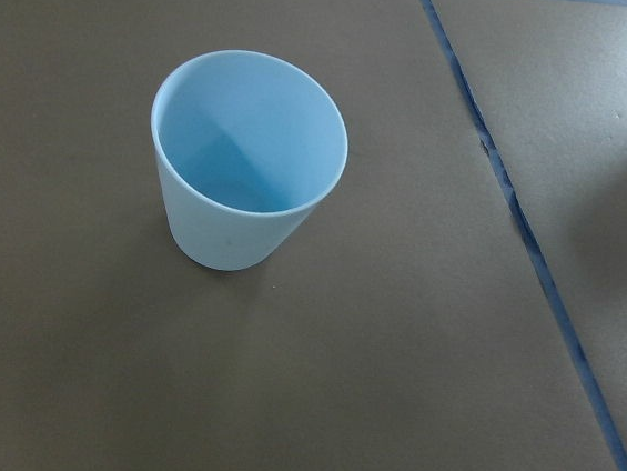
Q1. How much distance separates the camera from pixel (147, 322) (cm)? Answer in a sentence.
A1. The camera is 23.9 cm from pixel (147, 322).

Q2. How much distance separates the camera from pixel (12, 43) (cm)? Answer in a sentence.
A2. The camera is 28.3 cm from pixel (12, 43).

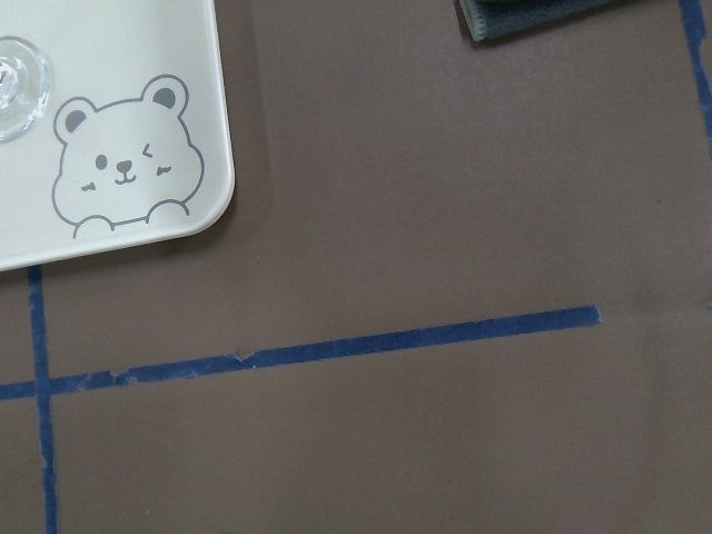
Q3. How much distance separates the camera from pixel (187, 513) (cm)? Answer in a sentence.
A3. The camera is 29.4 cm from pixel (187, 513).

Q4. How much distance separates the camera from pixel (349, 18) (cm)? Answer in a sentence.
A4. The camera is 30.1 cm from pixel (349, 18).

